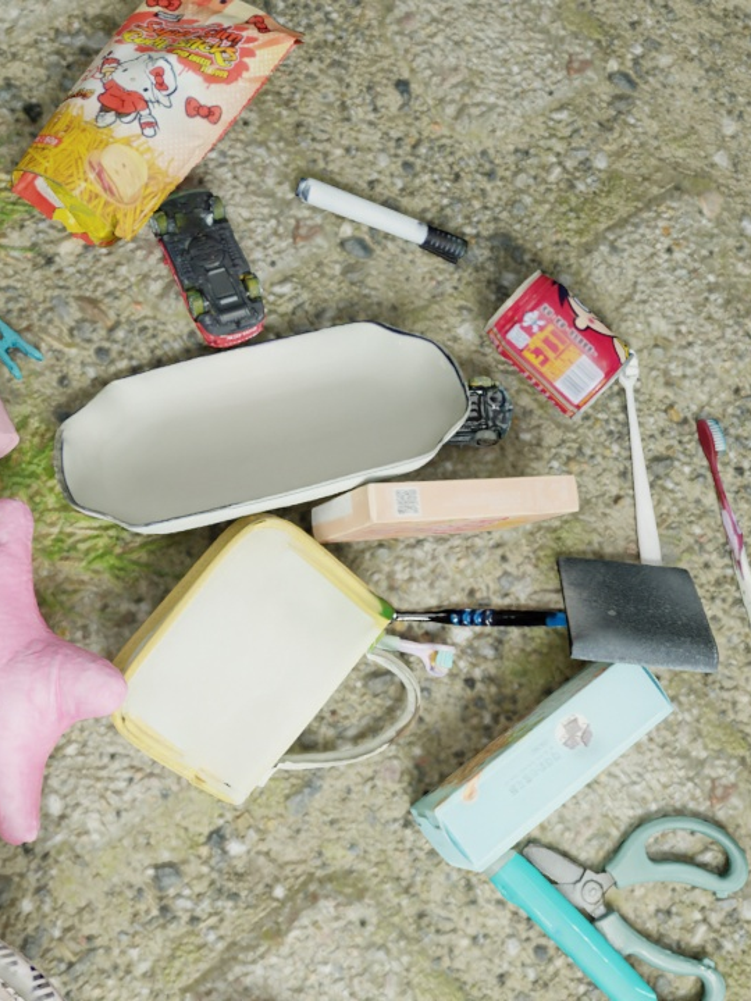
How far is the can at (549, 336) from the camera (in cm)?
91.3
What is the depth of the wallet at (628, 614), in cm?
86.2
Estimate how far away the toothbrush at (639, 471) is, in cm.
93.5
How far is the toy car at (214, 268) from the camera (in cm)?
87.3
